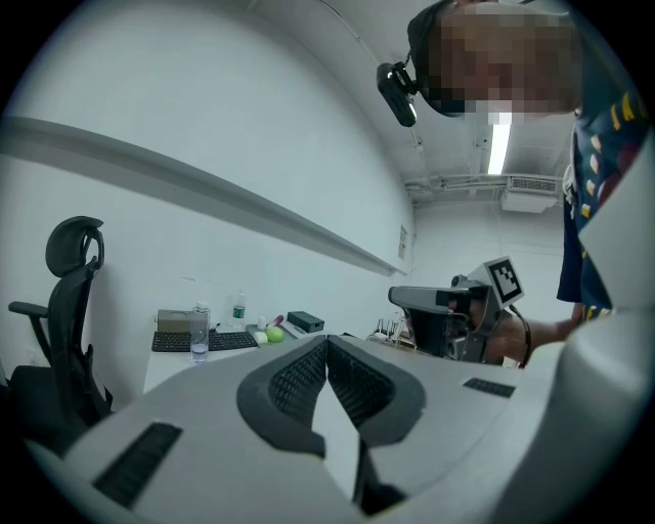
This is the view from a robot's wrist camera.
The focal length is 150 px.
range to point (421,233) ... 2.91 meters.
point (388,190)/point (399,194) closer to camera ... Point (388,190).
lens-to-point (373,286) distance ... 2.06 meters.
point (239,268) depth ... 0.83 meters.
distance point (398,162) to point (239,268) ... 2.60 meters.
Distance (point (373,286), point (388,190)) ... 1.33 meters.
